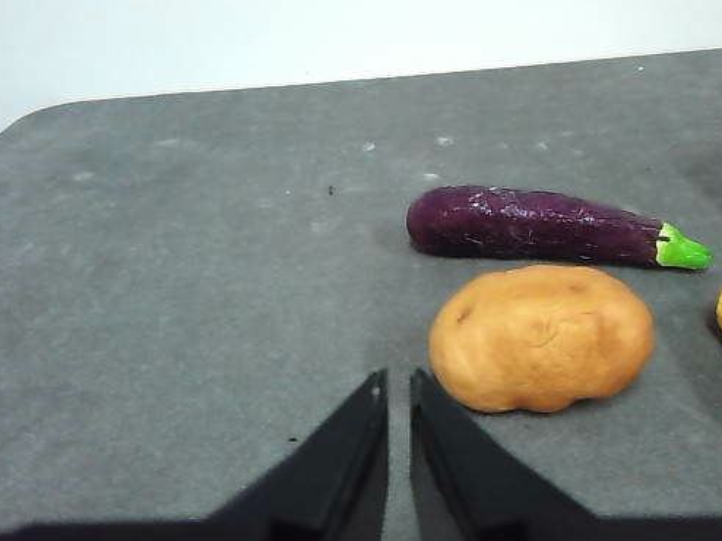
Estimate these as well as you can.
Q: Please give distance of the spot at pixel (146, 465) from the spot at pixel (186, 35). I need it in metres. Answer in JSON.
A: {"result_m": 0.553}
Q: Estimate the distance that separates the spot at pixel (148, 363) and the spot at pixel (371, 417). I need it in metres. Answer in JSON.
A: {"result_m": 0.268}
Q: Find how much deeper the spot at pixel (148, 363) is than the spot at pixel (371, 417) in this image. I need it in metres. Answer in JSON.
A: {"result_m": 0.243}
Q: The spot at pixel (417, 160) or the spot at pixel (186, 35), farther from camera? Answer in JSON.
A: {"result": "spot at pixel (186, 35)"}
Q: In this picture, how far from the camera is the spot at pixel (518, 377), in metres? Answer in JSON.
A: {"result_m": 0.268}
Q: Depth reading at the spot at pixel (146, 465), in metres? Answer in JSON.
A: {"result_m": 0.292}
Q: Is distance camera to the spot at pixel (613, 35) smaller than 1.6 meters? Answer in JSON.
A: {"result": true}
